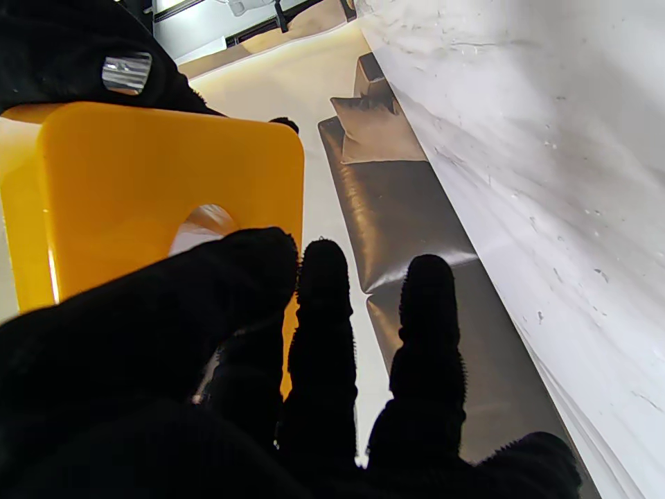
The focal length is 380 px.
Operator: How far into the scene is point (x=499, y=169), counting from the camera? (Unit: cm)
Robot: Approx. 38.0 cm
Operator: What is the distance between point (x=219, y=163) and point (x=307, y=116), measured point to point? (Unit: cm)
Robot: Approx. 69.4 cm
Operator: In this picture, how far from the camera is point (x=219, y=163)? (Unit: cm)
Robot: Approx. 14.4 cm
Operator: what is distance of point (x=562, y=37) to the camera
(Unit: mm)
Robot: Approx. 219 mm
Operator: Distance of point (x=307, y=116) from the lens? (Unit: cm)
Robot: Approx. 79.3 cm
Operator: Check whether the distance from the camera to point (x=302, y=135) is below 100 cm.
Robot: Yep
